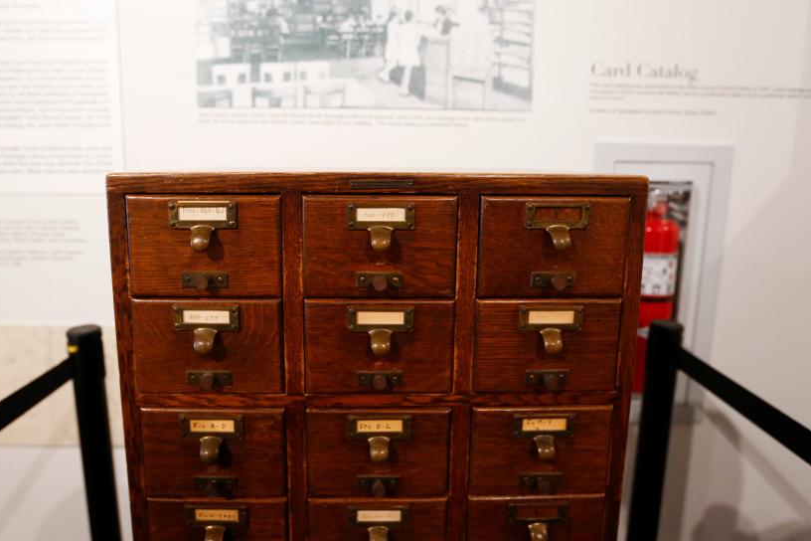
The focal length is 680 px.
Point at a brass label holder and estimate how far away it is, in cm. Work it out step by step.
Location: (202, 219)
Edge pixels: (167, 219), (236, 218)
Size in pixels = sqrt((236 - 167)^2 + (219 - 218)^2) = 69 px
Actual size ≈ 7.8 cm
Depth = focal length * actual size / size in pixels = 680 * 7.8 / 69 = 76.9 cm
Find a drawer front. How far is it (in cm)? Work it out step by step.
Location: (379, 247)
Edge pixels: (303, 245), (454, 247)
Size in pixels = sqrt((454 - 303)^2 + (247 - 245)^2) = 151 px
Actual size ≈ 17.6 cm
Depth = focal length * actual size / size in pixels = 680 * 17.6 / 151 = 79.3 cm
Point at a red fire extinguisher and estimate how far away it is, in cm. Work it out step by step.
Location: (656, 275)
Edge pixels: (642, 391), (666, 194)
Size in pixels = sqrt((666 - 642)^2 + (391 - 194)^2) = 198 px
Actual size ≈ 32.7 cm
Depth = focal length * actual size / size in pixels = 680 * 32.7 / 198 = 112.3 cm
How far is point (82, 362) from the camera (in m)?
0.94
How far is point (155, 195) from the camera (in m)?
0.78
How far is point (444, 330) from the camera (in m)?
0.81
